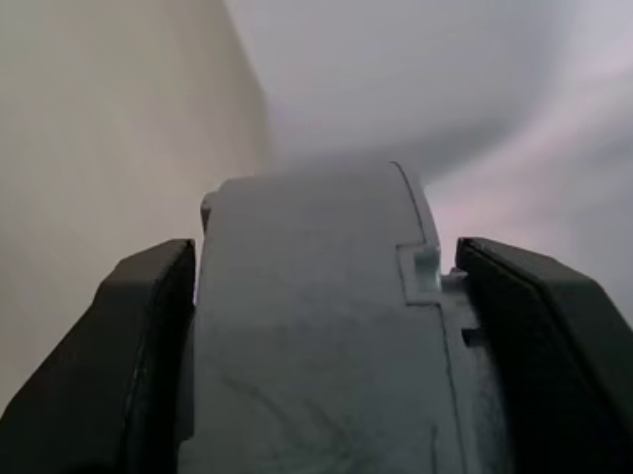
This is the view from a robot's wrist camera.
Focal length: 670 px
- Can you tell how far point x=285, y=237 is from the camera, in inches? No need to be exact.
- Looks like 3 in.
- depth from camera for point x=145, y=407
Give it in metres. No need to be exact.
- 0.06 m, roughly.
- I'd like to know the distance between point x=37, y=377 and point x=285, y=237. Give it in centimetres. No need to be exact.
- approx 3 cm
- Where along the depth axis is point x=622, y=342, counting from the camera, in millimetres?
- Approximately 69 mm.
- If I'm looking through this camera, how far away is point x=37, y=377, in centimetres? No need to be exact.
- It's roughly 6 cm from the lens.
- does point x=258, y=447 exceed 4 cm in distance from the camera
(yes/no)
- Yes
